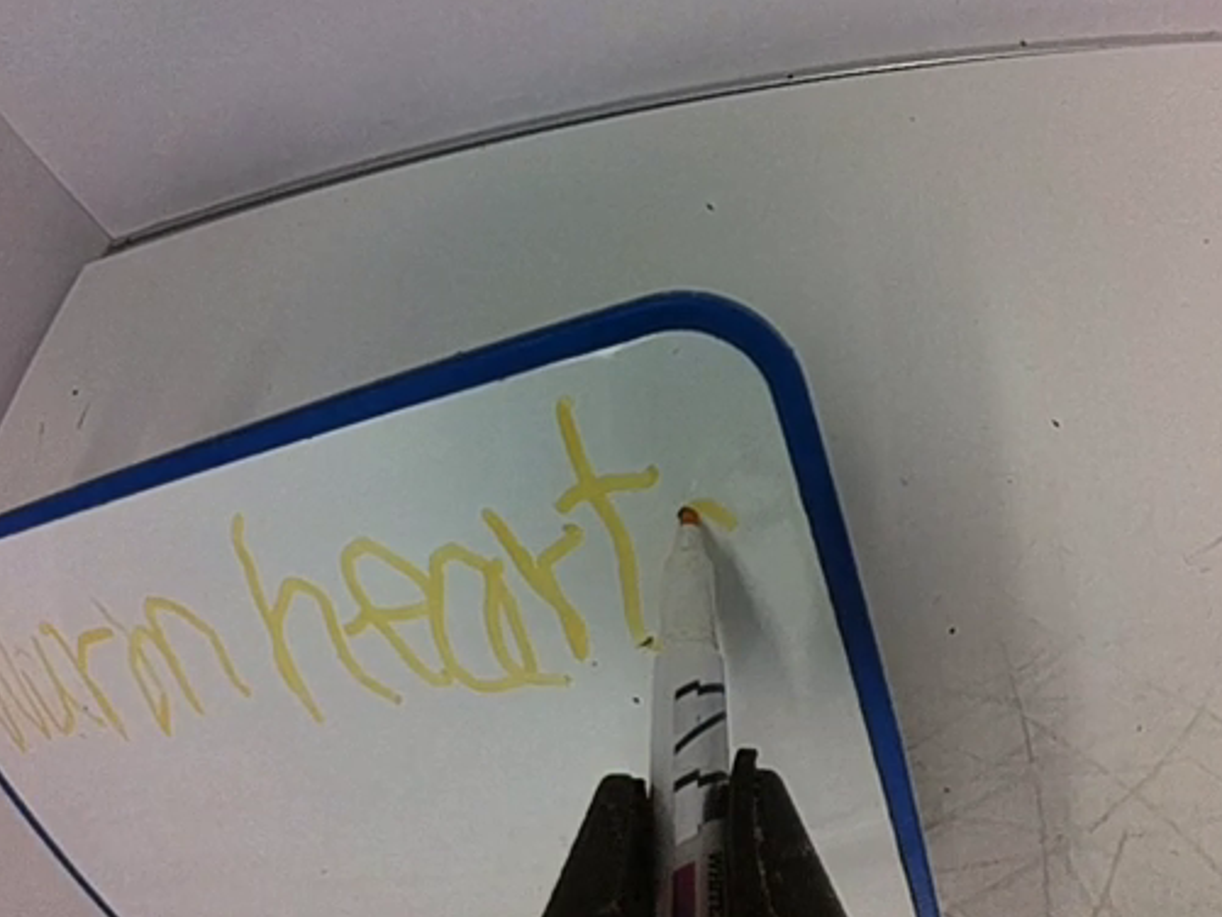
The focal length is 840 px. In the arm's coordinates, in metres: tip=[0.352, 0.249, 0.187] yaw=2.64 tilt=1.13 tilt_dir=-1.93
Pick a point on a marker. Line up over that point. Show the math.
Marker: pixel (689, 776)
Where the gripper would land: (820, 859)
Offset right in the picture ≈ 0.002 m
Offset up in the picture ≈ 0.001 m
Picture right, in the arm's axes = (cos(yaw), sin(yaw)) = (cos(2.64), sin(2.64)) = (-0.877, 0.481)
Picture up, in the arm's axes = (-sin(yaw), cos(yaw)) = (-0.481, -0.877)
Move = offset right × picture right + offset up × picture up = 0.002 × (-0.877, 0.481) + 0.001 × (-0.481, -0.877) = (-0.002, 0.000) m
New position = tip + move = (0.352, 0.249) + (-0.002, 0.000) = (0.350, 0.249) m
Length of the move = √((-0.002)² + 0.000²) = 0.002 m
Lined up before the move (within 0.02 m)? 0.002 < 0.02, so yes
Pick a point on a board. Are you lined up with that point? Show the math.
Board: pixel (308, 671)
Where the gripper would land: (820, 859)
Offset right in the picture ≈ -0.102 m
Offset up in the picture ≈ 0.034 m
Picture right, in the arm's axes = (cos(yaw), sin(yaw)) = (cos(2.64), sin(2.64)) = (-0.877, 0.481)
Picture up, in the arm's axes = (-sin(yaw), cos(yaw)) = (-0.481, -0.877)
Move = offset right × picture right + offset up × picture up = -0.102 × (-0.877, 0.481) + 0.034 × (-0.481, -0.877) = (0.073, -0.079) m
New position = tip + move = (0.352, 0.249) + (0.073, -0.079) = (0.425, 0.170) m
Length of the move = √(0.073² + (-0.079)²) = 0.108 m
Lined up (within 0.02 m)? 0.108 ≥ 0.02, so no
